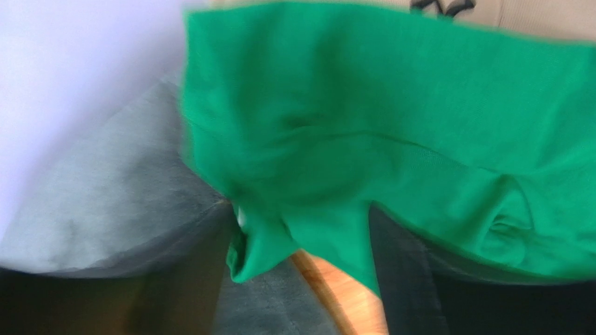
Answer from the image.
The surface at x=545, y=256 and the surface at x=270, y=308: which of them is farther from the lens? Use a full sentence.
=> Between the surface at x=545, y=256 and the surface at x=270, y=308, the one lying at greater depth is the surface at x=270, y=308.
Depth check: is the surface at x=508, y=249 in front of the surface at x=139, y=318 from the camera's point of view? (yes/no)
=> No
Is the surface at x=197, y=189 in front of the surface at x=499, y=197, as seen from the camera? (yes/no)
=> No
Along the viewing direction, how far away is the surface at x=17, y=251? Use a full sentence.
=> Seen from the camera, the surface at x=17, y=251 lies at a depth of 8.8 inches.
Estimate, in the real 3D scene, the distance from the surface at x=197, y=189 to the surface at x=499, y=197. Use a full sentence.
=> Between the surface at x=197, y=189 and the surface at x=499, y=197, the distance is 7.9 inches.
